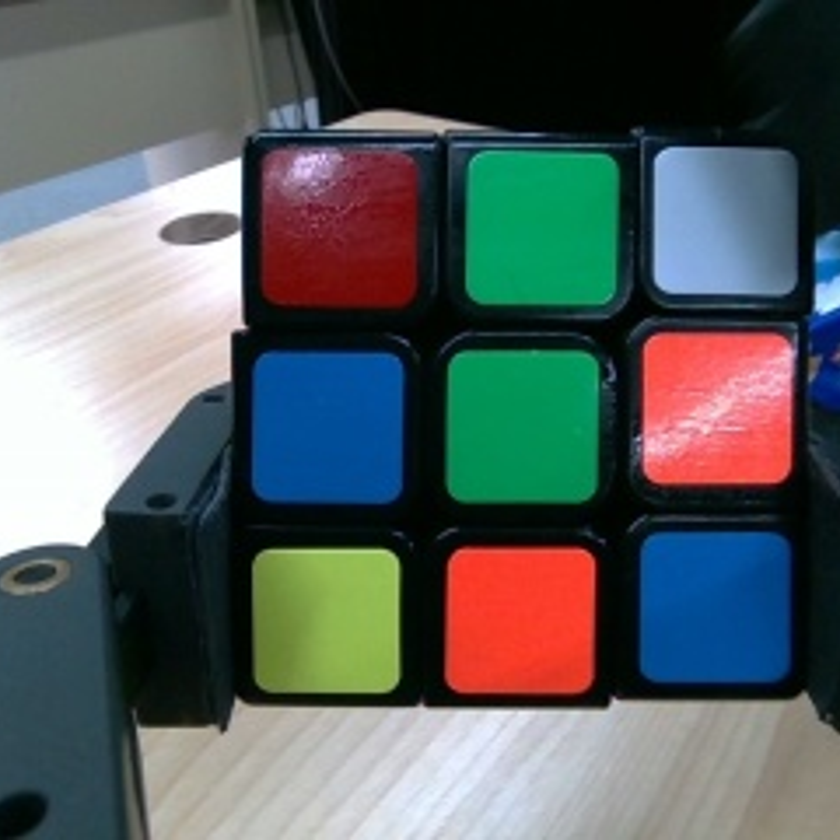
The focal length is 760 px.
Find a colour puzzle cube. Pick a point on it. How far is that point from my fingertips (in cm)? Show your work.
Where the fingertips would meet: at (483, 433), depth ~ 11.2 cm
Colour puzzle cube: at (523, 498), depth ~ 8.2 cm
Ahead = object depth - fingertip depth = 8.2 - 11.2 = -3.0 cm
Right of the fingertips ~ 0.2 cm
Down from the fingertips ~ 0.7 cm
Distance = sqrt(ahead**2 + right**2 + down**2) = sqrt((-3.0)**2 + 0.2**2 + 0.7**2) = 3.1 cm
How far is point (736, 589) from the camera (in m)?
0.081
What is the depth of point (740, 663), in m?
0.080
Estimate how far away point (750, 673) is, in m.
0.081
